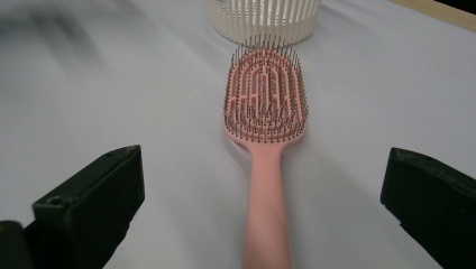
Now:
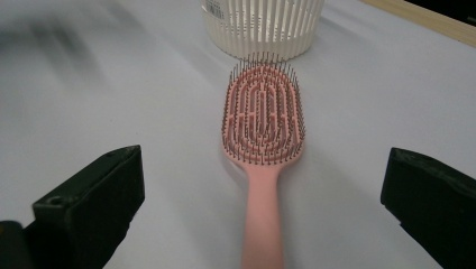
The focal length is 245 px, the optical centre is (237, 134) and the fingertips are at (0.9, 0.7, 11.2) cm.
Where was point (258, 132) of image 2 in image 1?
[261, 113]
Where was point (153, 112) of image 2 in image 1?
[154, 97]
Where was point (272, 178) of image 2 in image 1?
[275, 157]
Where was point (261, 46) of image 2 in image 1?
[262, 29]
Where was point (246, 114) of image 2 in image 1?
[248, 96]
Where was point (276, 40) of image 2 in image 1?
[278, 25]
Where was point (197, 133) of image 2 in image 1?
[198, 116]
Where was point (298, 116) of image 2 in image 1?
[300, 97]
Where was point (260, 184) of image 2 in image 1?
[263, 163]
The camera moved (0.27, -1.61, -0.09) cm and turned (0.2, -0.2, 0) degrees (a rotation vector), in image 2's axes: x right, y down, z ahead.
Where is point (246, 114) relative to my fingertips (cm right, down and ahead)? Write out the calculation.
In image 1: (248, 96)
Lens distortion: small
Without the rotation = (248, 96) rotated by (-0.2, 0.2, 0) degrees = (249, 97)
Parallax in y = 97 - 114 = -17 px
Pixels from centre = 97 - 134 = -37 px
Depth = (focal length * move down - pixels from centre * move ahead) / parallax = (245 * (-1.61) - (-37) * (-0.09)) / (-17) = (-394.45 - 3.33) / (-17) = -397.78 / (-17) = 23.4 cm
Right of the camera = (x - centre x) * depth / focal length = (246 - 237) * 23.4 / 245 = 0.9 cm
Down from the camera = (y - centre y) * depth / focal length = (114 - 134) * 23.4 / 245 = -1.9 cm
Offset = (right, down, depth) - fingertips = (0.9, -1.9, 23.4) - (0.9, 0.7, 11.2) = (0.0, -2.6, 12.2) cm
Between the fingers? no
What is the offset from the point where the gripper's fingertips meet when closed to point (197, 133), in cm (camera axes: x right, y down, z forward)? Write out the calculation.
In image 1: (198, 116)
Lens distortion: small, but there's too little parallax to triangulate reliably
Depth by eye ~ 23.0 cm
Right of the camera = (x - centre x) * depth / focal length = (197 - 237) * 23.0 / 245 = -3.8 cm
Down from the camera = (y - centre y) * depth / focal length = (133 - 134) * 23.0 / 245 = -0.1 cm
Offset = (right, down, depth) - fingertips = (-3.8, -0.1, 23.0) - (0.9, 0.7, 11.2) = (-4.7, -0.8, 11.8) cm
Between the fingers? no
